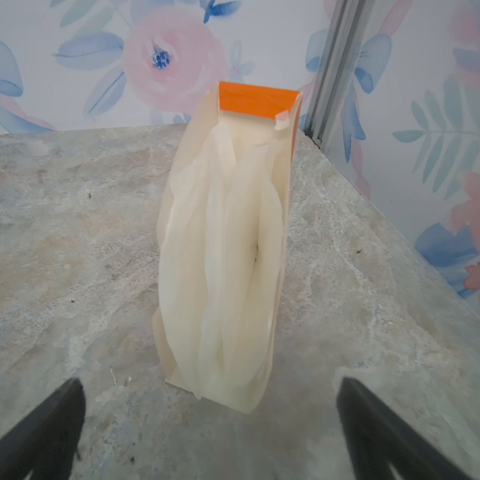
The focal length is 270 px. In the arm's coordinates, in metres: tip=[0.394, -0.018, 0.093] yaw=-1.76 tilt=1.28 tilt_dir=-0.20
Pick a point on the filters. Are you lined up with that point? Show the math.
Filters: at (235, 232)
Going straight down, the gripper lands at: (204, 449)
Offset right in the image ~ 0.011 m
Offset up in the image ~ 0.056 m
Image right, in the arm's axes = (cos(yaw), sin(yaw)) = (cos(-1.76), sin(-1.76)) = (-0.188, -0.982)
Image up, in the arm's axes = (-sin(yaw), cos(yaw)) = (0.982, -0.188)
Move = offset right * image right + offset up * image up = 0.011 * (-0.188, -0.982) + 0.056 * (0.982, -0.188) = (0.053, -0.021) m
Goal = tip + move = (0.394, -0.018) + (0.053, -0.021) = (0.447, -0.039) m
Length of the move = sqrt(0.053**2 + (-0.021)**2) = 0.057 m
Lined up (within 0.02 m)? 0.057 >= 0.02, so no
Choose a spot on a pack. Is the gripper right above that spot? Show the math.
Pack: at (257, 99)
Going straight down, the gripper lands at: (204, 449)
Offset right in the image ~ 0.026 m
Offset up in the image ~ 0.133 m
Image right, in the arm's axes = (cos(yaw), sin(yaw)) = (cos(-1.76), sin(-1.76)) = (-0.188, -0.982)
Image up, in the arm's axes = (-sin(yaw), cos(yaw)) = (0.982, -0.188)
Move = offset right * image right + offset up * image up = 0.026 * (-0.188, -0.982) + 0.133 * (0.982, -0.188) = (0.126, -0.051) m
Goal = tip + move = (0.394, -0.018) + (0.126, -0.051) = (0.520, -0.069) m
Length of the move = sqrt(0.126**2 + (-0.051)**2) = 0.136 m
Lined up (within 0.02 m)? 0.136 >= 0.02, so no
